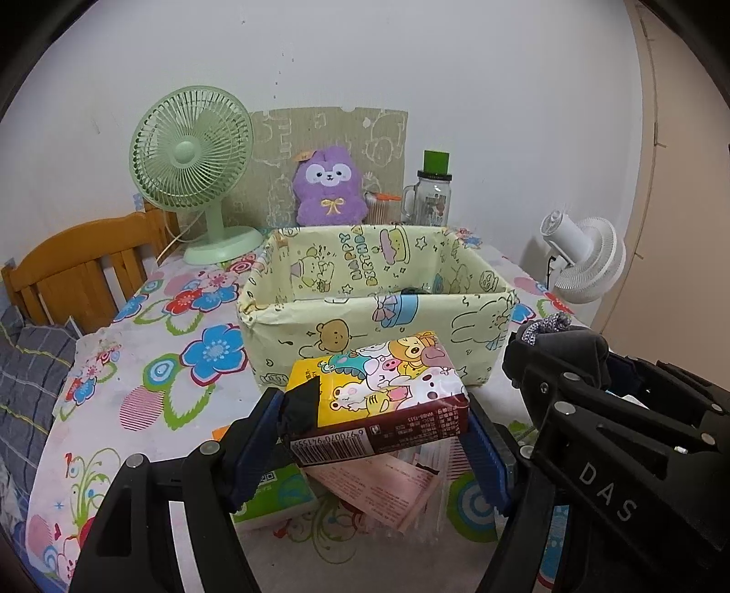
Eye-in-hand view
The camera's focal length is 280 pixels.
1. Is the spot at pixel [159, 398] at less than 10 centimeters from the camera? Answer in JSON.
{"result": false}
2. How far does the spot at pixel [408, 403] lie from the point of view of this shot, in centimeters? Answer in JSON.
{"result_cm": 9.4}
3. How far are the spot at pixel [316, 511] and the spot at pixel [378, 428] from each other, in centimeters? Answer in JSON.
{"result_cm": 10.8}
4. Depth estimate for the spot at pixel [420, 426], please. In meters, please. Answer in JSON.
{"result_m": 0.093}
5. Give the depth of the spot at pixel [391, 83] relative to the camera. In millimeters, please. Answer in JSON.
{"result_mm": 470}
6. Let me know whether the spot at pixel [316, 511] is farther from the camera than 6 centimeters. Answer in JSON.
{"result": true}
